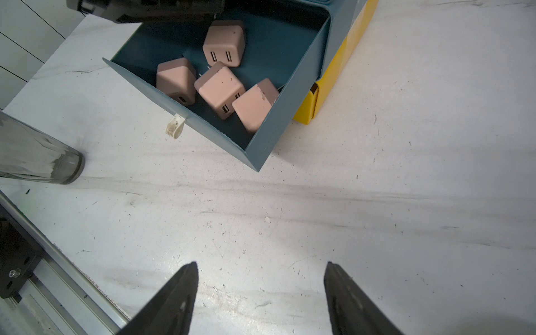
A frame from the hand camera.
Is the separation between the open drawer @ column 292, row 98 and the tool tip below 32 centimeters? Yes
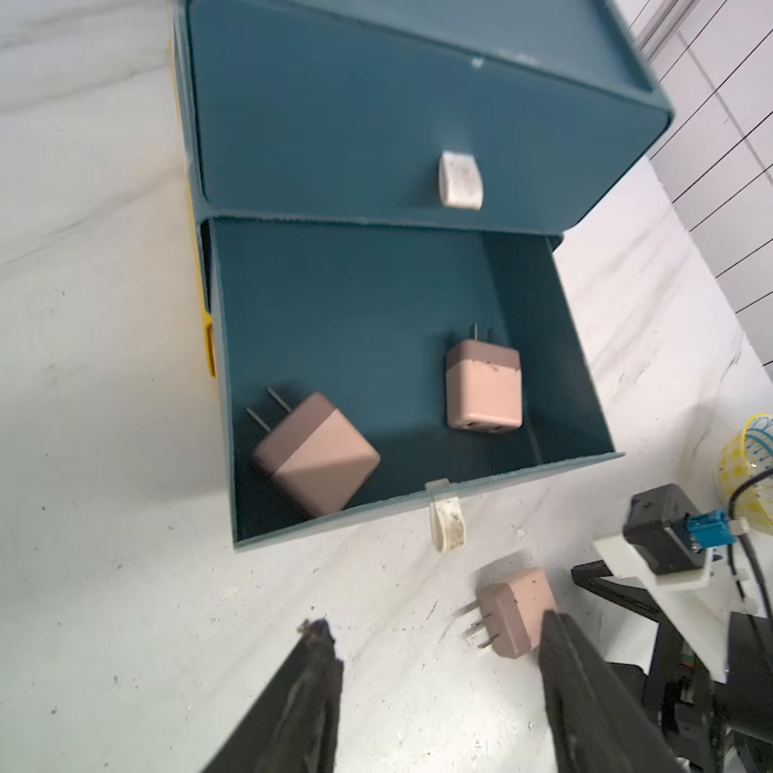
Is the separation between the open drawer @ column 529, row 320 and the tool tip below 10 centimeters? No
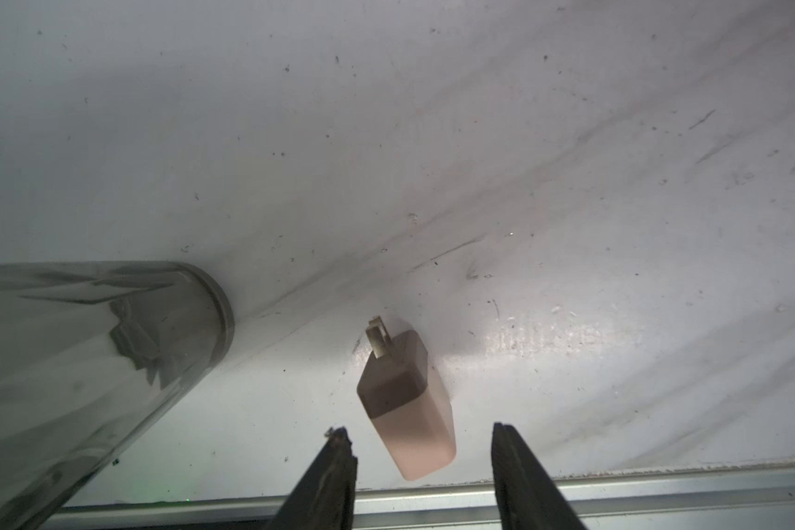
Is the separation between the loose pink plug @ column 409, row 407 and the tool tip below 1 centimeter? No
